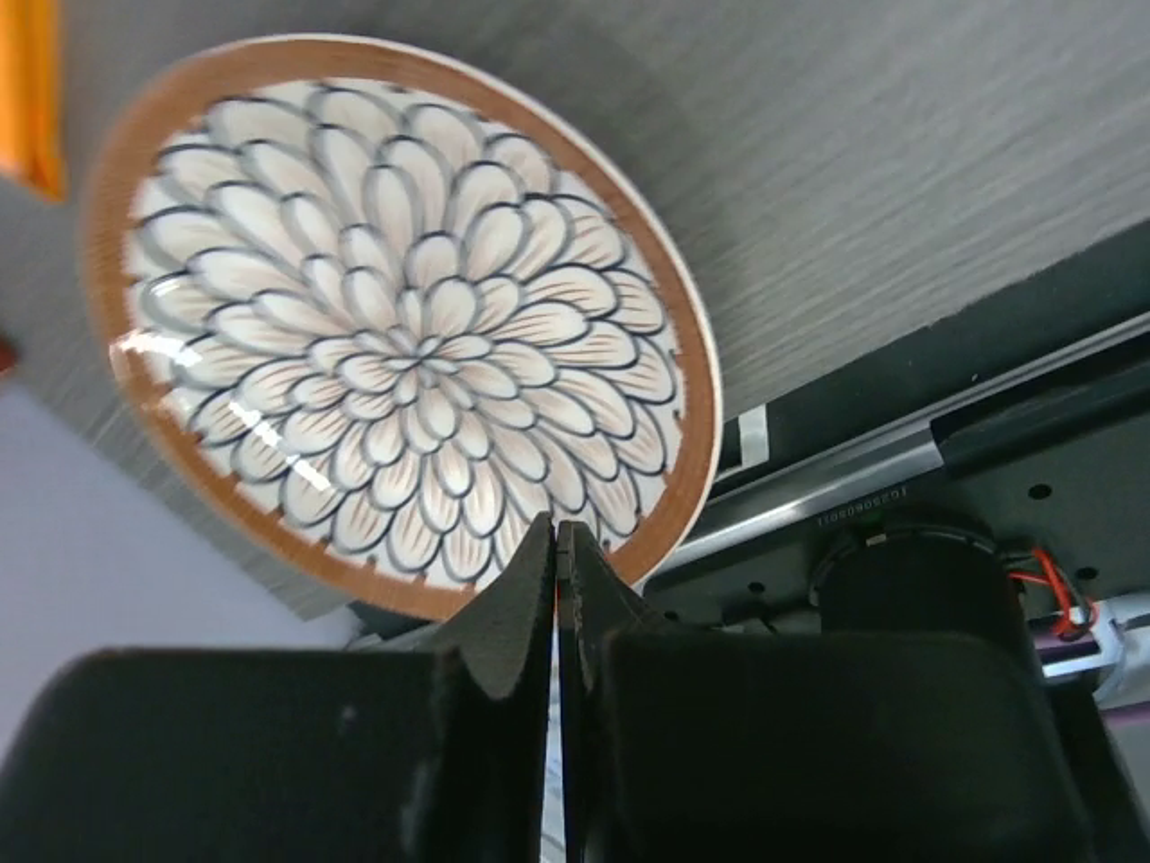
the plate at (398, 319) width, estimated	20 centimeters
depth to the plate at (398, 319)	24 centimeters
